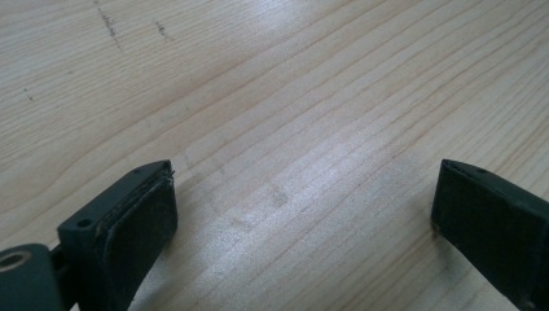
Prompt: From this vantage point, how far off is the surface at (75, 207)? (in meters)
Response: It's 0.107 meters away.

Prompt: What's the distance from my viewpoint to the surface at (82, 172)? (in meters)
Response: Maybe 0.113 meters.

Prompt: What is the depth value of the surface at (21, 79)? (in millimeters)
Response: Its depth is about 132 millimeters.

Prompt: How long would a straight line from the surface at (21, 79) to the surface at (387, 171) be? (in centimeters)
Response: Straight line: 17.0 centimeters.

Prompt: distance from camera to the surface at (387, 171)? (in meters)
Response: Maybe 0.110 meters.

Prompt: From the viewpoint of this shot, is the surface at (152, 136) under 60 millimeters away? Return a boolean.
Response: false

